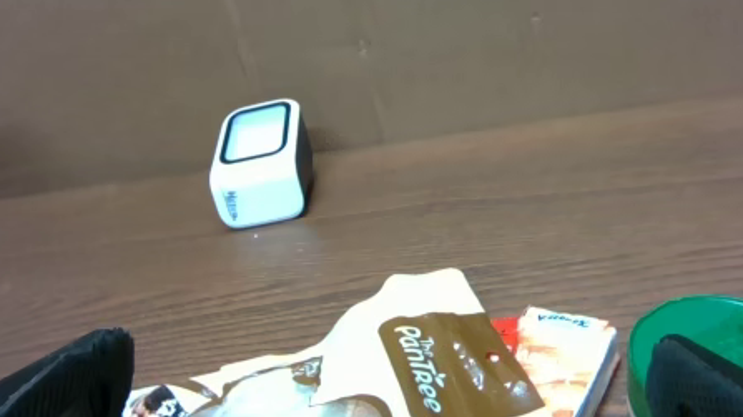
Input: Tell me the sideways distance I'd have to cover to line up with the white barcode scanner. Tell me briefly.
Output: Close to 128 millimeters to the left.
Input: For alignment with the green-lidded jar, would you move the gripper left or right? Tell me briefly.
Output: Right for the green-lidded jar.
Input: After going 160 millimeters forward, am I still short of the green-lidded jar? True or false?
Output: false
